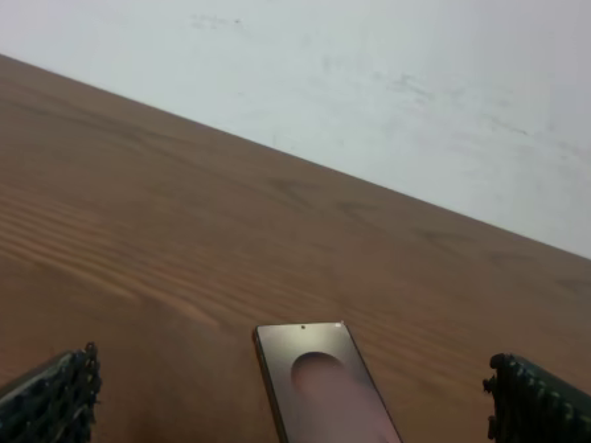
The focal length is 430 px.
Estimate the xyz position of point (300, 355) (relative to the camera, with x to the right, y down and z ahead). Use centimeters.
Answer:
(0.4, 9.4, 30.3)

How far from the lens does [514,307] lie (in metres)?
0.463

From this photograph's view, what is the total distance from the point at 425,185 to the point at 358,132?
0.412 ft

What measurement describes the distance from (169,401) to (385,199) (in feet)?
1.360

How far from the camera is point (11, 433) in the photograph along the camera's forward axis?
0.225ft

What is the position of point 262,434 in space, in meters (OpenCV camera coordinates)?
(-0.020, 0.128, 0.256)

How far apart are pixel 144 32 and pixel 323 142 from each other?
0.272 metres

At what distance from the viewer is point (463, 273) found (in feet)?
1.613

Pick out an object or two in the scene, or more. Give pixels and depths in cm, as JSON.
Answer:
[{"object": "white wall", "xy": [434, 80], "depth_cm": 54.5}, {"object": "phone", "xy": [321, 397], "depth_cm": 27.9}]

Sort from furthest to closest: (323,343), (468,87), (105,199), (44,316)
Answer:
(468,87), (105,199), (323,343), (44,316)

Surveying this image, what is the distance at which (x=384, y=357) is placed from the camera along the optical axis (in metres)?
0.339

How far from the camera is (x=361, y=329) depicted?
35.9cm

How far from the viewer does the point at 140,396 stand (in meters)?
0.253

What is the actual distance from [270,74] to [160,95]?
157mm

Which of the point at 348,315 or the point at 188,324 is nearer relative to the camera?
the point at 188,324

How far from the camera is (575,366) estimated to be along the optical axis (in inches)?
16.07

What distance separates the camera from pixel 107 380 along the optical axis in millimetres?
255
